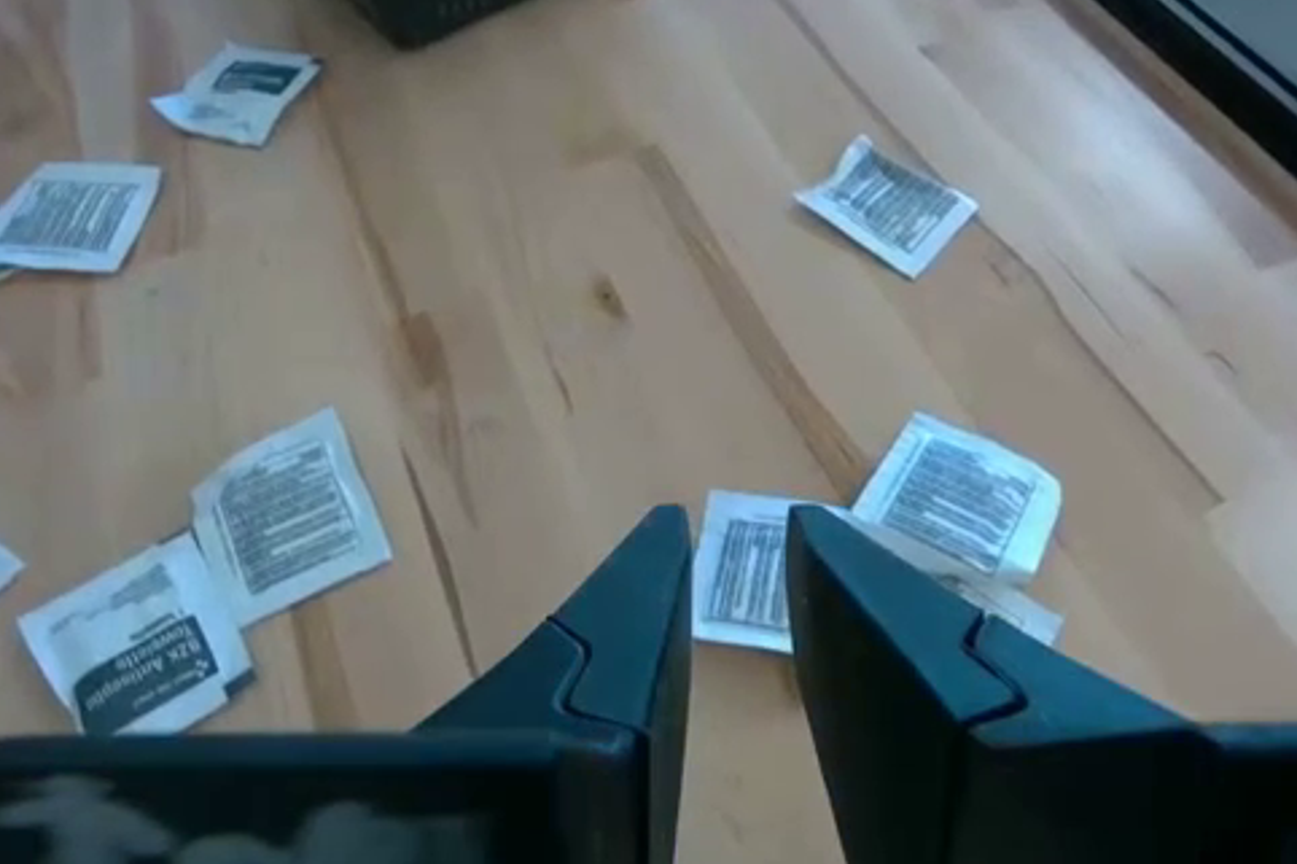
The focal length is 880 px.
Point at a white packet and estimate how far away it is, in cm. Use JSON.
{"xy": [897, 211], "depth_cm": 33.5}
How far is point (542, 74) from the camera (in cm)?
38.2
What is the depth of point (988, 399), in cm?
29.4
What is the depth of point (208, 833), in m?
0.03
